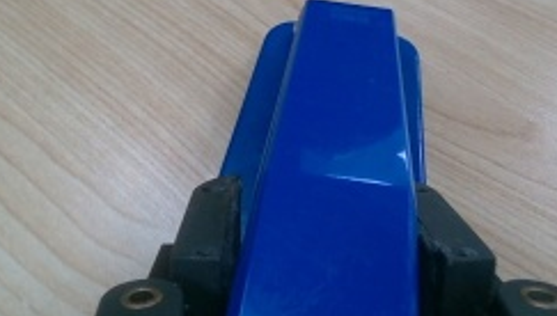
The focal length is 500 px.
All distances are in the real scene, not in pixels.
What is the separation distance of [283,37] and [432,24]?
5.6 cm

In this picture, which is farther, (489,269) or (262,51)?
(262,51)

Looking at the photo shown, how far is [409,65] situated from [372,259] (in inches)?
3.76

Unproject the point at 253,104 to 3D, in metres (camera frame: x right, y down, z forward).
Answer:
(-0.007, -0.014, 0.135)

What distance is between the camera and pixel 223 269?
0.240 feet

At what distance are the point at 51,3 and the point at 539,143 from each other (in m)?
0.17

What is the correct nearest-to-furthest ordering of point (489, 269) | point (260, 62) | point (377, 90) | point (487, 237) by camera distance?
point (489, 269) < point (377, 90) < point (487, 237) < point (260, 62)

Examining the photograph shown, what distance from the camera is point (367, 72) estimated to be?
104 millimetres

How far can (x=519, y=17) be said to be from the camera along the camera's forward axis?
7.07 inches

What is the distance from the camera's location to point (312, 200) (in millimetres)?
80

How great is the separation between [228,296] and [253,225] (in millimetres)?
12

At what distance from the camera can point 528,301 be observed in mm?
68

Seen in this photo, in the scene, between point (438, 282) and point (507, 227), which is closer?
point (438, 282)

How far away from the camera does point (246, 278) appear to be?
71 millimetres

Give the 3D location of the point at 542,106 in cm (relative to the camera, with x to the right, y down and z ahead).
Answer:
(8.2, -1.6, 15.7)

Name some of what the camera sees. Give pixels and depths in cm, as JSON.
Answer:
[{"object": "glossy blue plastic stapler", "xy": [331, 253], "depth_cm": 7.4}]

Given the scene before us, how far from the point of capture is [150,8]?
178 millimetres

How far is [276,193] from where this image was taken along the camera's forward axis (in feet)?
0.27
